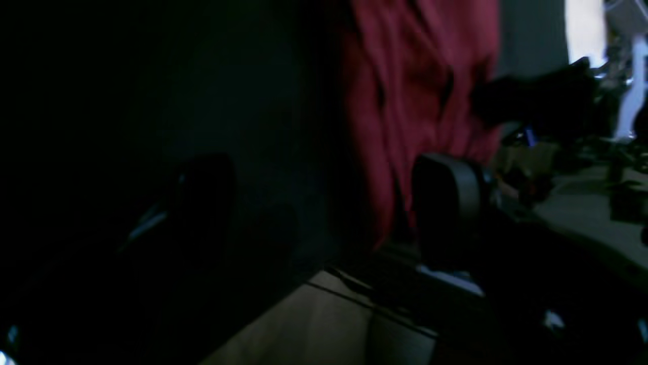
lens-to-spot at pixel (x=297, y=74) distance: 14.7 cm
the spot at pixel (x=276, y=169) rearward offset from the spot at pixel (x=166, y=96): 3.8 cm
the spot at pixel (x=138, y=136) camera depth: 10.6 cm
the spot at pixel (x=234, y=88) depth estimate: 12.8 cm
